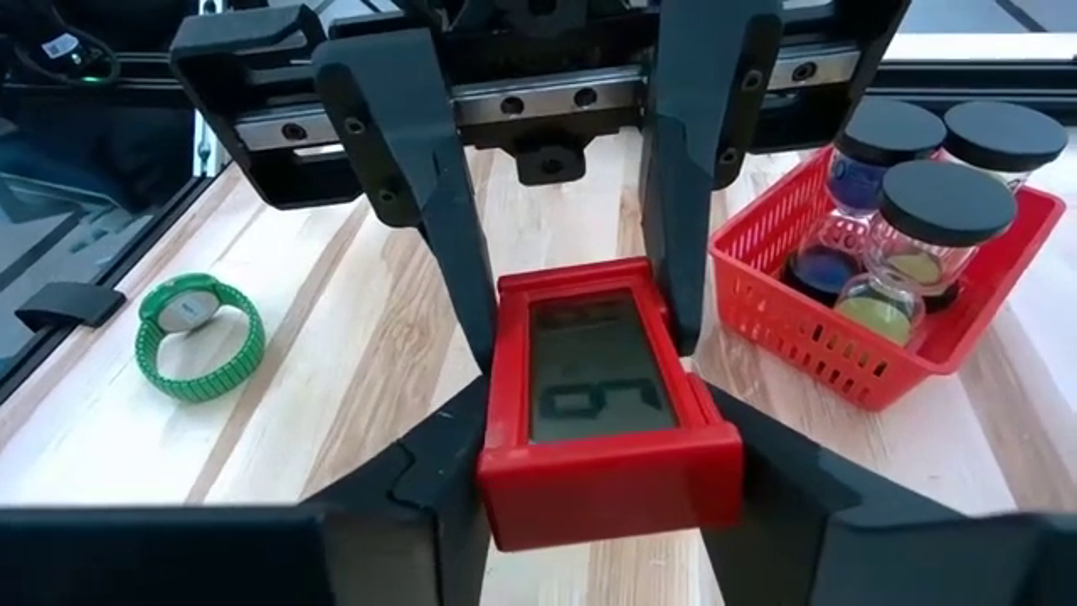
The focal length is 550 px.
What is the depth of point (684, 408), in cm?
8.2
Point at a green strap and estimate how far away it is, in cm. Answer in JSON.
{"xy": [192, 389], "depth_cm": 27.8}
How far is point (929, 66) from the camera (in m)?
0.451
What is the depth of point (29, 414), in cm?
28.7
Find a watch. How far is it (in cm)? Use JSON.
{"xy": [180, 303], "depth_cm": 30.2}
